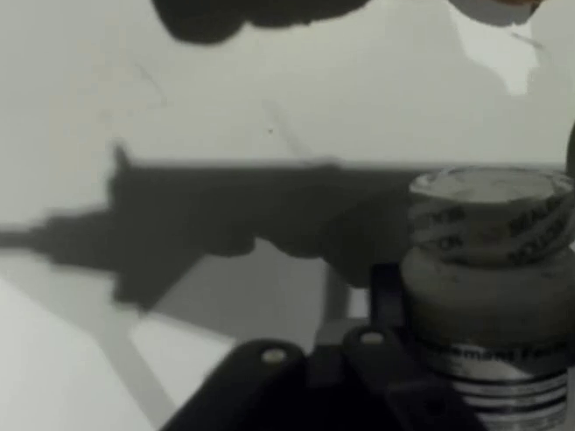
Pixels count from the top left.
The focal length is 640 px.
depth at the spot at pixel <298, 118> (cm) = 17.3
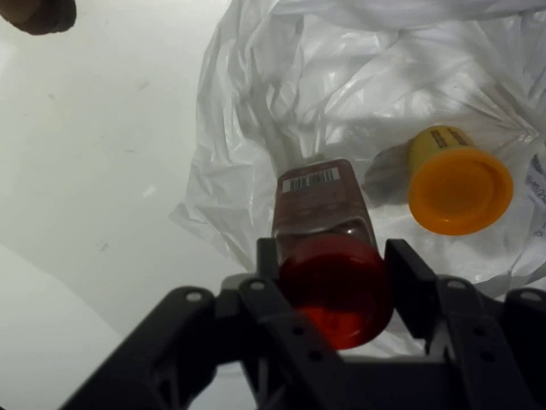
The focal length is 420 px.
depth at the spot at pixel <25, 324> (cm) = 41.0
